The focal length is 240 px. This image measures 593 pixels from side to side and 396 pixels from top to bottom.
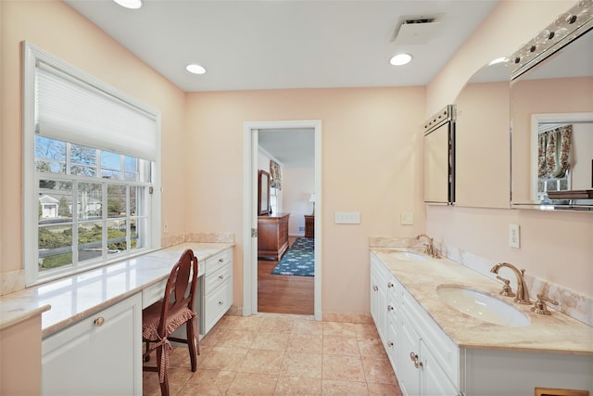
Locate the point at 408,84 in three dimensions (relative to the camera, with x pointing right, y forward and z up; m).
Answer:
(1.17, 2.50, 1.19)

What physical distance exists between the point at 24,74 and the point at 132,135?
0.76 m

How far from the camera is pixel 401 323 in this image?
61.7 inches

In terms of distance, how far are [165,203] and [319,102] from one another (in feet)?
6.41

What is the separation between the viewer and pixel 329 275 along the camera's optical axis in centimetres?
262

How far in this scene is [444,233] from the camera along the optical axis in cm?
215

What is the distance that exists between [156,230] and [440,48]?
116 inches

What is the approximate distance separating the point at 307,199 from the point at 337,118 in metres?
5.96

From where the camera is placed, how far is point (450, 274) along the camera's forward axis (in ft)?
5.37

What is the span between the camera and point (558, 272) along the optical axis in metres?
1.10

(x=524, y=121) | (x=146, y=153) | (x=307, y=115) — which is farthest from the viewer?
(x=307, y=115)

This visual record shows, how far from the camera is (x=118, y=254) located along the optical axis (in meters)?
1.93

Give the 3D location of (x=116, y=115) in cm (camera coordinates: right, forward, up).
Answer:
(-140, 184, 64)

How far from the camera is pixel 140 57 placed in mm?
2062

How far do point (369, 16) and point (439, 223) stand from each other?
1808 mm

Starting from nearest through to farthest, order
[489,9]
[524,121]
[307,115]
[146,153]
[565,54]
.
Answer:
[565,54] < [524,121] < [489,9] < [146,153] < [307,115]

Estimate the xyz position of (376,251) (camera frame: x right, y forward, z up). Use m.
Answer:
(0.79, 2.35, -0.53)

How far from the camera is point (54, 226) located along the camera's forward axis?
4.85 feet

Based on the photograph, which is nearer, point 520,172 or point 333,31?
point 520,172

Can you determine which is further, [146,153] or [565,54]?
[146,153]

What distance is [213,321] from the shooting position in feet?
7.43

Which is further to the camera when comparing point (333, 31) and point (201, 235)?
point (201, 235)

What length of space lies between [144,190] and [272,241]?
3.14 m
